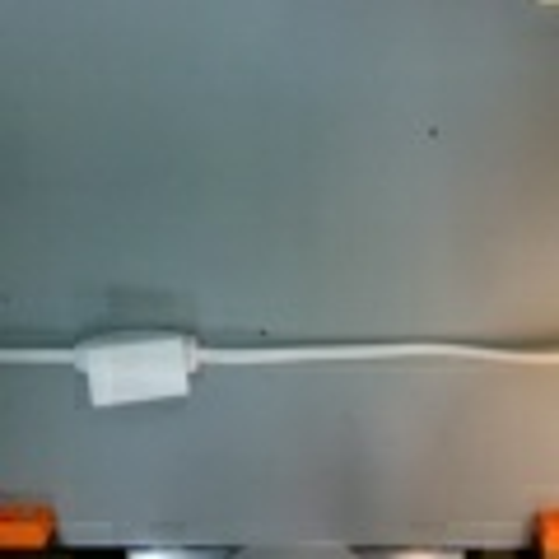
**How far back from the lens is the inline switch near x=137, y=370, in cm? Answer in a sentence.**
The inline switch near x=137, y=370 appears at a camera distance of 32.7cm.

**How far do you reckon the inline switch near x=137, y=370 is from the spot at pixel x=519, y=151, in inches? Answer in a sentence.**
The straight-line distance between the inline switch near x=137, y=370 and the spot at pixel x=519, y=151 is 7.8in.

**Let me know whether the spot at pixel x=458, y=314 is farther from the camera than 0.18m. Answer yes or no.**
Yes.

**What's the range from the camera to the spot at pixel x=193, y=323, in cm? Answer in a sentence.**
The distance from the camera to the spot at pixel x=193, y=323 is 34.5cm.

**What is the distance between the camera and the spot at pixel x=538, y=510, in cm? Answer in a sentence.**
The distance from the camera to the spot at pixel x=538, y=510 is 38.2cm.

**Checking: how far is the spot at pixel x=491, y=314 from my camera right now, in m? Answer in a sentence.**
The camera is separated from the spot at pixel x=491, y=314 by 0.343m.

